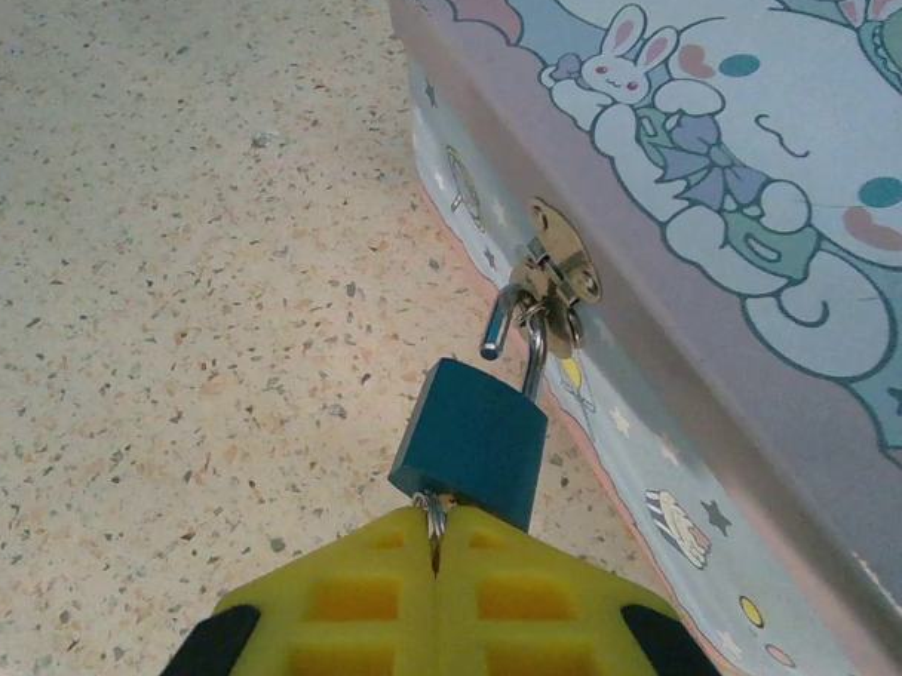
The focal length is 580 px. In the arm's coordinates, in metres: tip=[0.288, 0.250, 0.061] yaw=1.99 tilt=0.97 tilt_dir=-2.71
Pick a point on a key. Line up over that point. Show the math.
Key: at (433, 519)
Going straight down, the gripper lands at: (441, 578)
Error right in the picture ~ 0.000 m
Error up in the picture ~ 0.002 m
Picture right, in the arm's axes = (cos(yaw), sin(yaw)) = (cos(1.99), sin(1.99)) = (-0.407, 0.913)
Picture up, in the arm's axes = (-sin(yaw), cos(yaw)) = (-0.913, -0.407)
Move = error right * picture right + error up * picture up = 0.000 * (-0.407, 0.913) + 0.002 * (-0.913, -0.407) = (-0.002, -0.001) m
Goal = tip + move = (0.288, 0.250) + (-0.002, -0.001) = (0.286, 0.249) m
Length of the move = sqrt((-0.002)**2 + (-0.001)**2) = 0.002 m
Already lined up (within 0.02 m)? 0.002 < 0.02, so yes
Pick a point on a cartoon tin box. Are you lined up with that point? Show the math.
Cartoon tin box: at (724, 189)
Going straight down, the gripper lands at: (441, 578)
Error right in the picture ~ 0.048 m
Error up in the picture ~ 0.051 m
Picture right, in the arm's axes = (cos(yaw), sin(yaw)) = (cos(1.99), sin(1.99)) = (-0.407, 0.913)
Picture up, in the arm's axes = (-sin(yaw), cos(yaw)) = (-0.913, -0.407)
Move = error right * picture right + error up * picture up = 0.048 * (-0.407, 0.913) + 0.051 * (-0.913, -0.407) = (-0.066, 0.023) m
Goal = tip + move = (0.288, 0.250) + (-0.066, 0.023) = (0.222, 0.273) m
Length of the move = sqrt((-0.066)**2 + 0.023**2) = 0.070 m
Lined up (within 0.02 m)? 0.070 >= 0.02, so no
